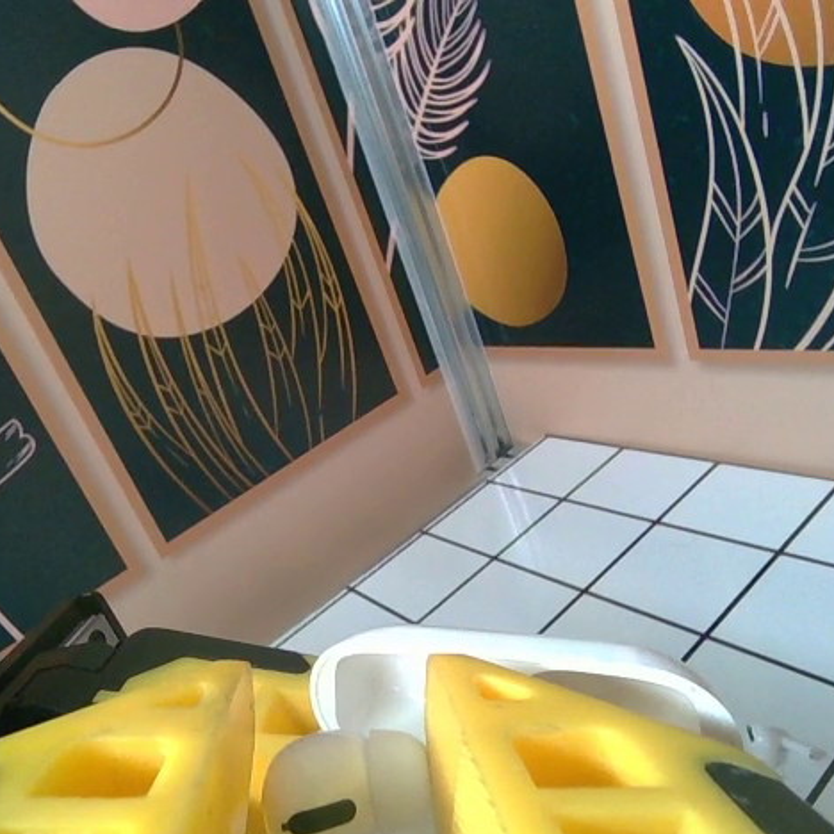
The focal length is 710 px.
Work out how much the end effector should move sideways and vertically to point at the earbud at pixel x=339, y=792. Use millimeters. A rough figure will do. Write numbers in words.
Left: zero millimetres, then down: seventeen millimetres

